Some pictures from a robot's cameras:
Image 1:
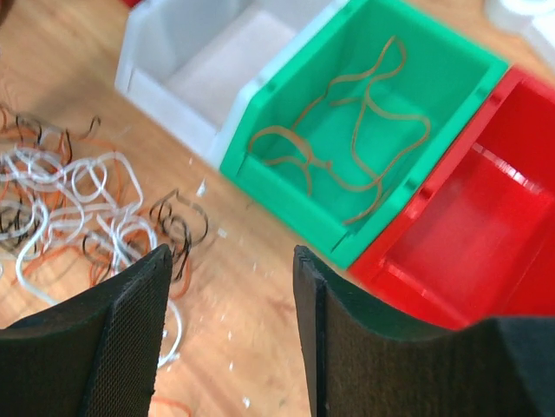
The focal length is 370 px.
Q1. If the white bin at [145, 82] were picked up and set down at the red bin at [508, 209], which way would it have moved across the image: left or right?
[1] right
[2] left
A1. [1]

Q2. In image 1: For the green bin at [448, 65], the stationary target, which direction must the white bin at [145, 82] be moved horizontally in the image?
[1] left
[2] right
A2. [2]

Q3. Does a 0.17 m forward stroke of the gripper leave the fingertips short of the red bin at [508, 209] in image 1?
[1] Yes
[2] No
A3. [2]

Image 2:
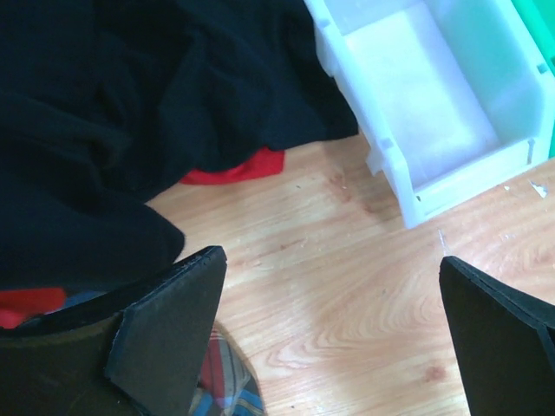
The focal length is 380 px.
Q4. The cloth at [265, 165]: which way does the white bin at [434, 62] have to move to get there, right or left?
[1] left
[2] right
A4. [1]

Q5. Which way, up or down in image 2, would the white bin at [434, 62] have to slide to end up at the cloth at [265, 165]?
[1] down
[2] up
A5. [1]

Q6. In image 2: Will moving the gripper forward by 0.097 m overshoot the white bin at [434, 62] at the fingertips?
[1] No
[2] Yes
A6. [1]

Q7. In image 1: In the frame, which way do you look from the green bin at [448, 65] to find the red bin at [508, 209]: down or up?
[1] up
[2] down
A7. [2]

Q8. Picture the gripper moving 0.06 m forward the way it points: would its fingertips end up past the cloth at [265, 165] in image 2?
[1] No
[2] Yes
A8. [1]

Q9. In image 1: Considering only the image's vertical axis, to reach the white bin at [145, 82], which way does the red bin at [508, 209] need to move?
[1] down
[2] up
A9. [2]

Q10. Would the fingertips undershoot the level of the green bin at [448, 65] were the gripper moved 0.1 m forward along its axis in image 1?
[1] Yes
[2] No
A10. [1]

